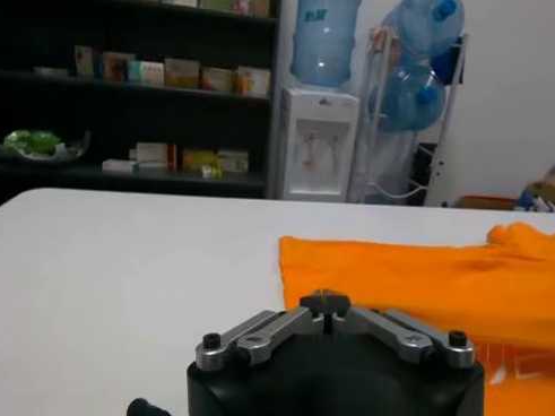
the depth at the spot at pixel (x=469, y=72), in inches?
75.3 inches
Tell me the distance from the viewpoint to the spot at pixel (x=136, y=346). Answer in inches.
12.0 inches
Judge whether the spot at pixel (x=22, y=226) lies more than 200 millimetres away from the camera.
yes
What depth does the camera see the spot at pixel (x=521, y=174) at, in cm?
214.9 centimetres
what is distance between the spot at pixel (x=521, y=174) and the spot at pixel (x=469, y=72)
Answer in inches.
28.6 inches
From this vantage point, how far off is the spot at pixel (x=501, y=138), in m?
2.059 metres
